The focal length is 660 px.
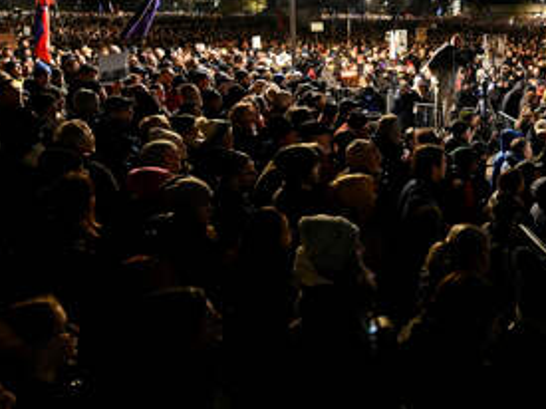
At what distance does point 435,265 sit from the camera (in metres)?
3.41

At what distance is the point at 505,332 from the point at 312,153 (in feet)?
6.54

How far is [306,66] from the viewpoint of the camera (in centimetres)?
1659

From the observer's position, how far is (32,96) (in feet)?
23.7

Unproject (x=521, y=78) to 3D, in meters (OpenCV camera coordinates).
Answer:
(5.59, -2.82, 14.17)

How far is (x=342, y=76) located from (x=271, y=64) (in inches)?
73.7

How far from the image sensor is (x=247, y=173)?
4.39 m

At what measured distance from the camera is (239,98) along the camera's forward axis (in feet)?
29.2

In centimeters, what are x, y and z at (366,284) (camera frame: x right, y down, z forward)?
(44, 37, 305)

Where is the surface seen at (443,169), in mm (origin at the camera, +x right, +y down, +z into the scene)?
(1329, -269, 5003)

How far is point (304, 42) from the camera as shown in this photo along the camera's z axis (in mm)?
29339

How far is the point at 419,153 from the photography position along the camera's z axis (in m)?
4.86

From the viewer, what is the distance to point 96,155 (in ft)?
19.8

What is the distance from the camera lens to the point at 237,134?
686 centimetres
